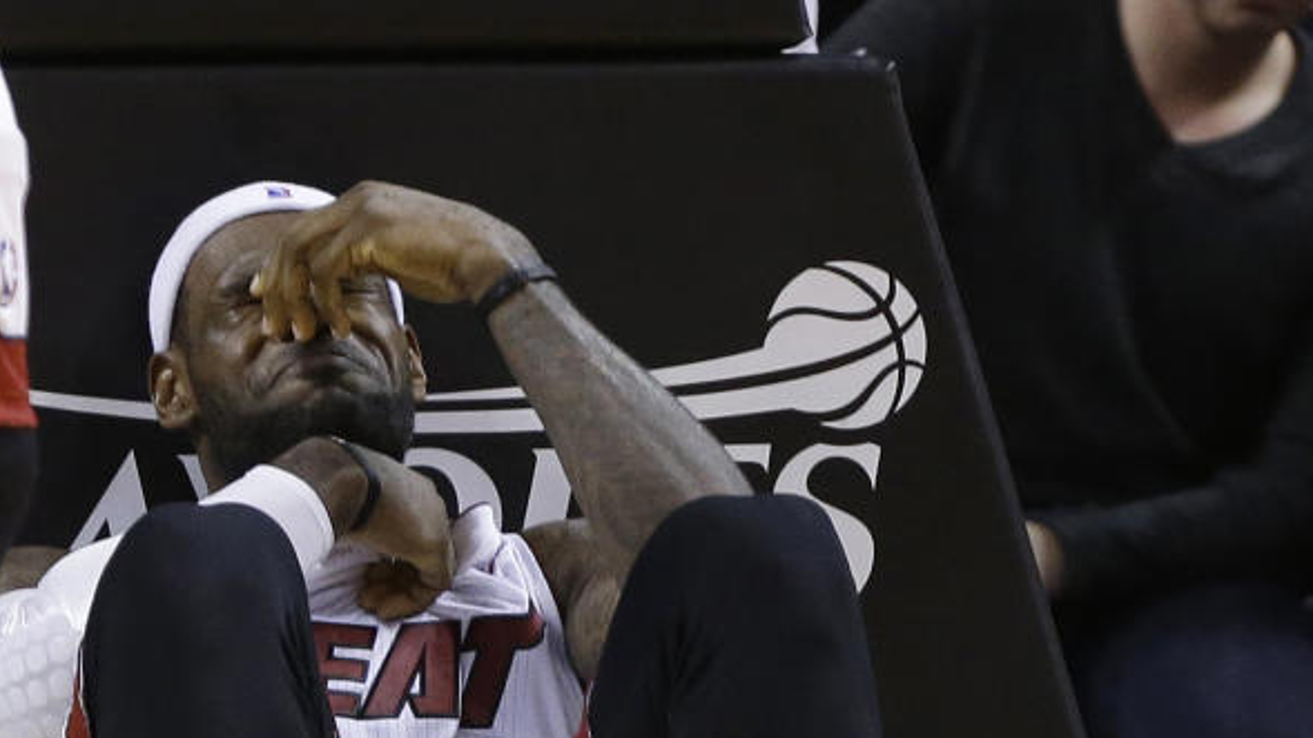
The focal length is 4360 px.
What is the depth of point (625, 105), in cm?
367.4
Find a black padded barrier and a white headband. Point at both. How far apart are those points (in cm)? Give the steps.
Black padded barrier: at (803, 406), depth ~ 365.9 cm
White headband: at (212, 224), depth ~ 366.9 cm
Offset in the image plane ~ 52.0 cm
Depth offset = 366.9 - 365.9 = 1.0 cm
Total distance = sqrt(offset in the image plane**2 + depth offset**2) = sqrt(52.0**2 + 1.0**2) = 52.0 cm
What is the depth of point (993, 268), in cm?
462.3
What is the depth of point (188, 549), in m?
3.281
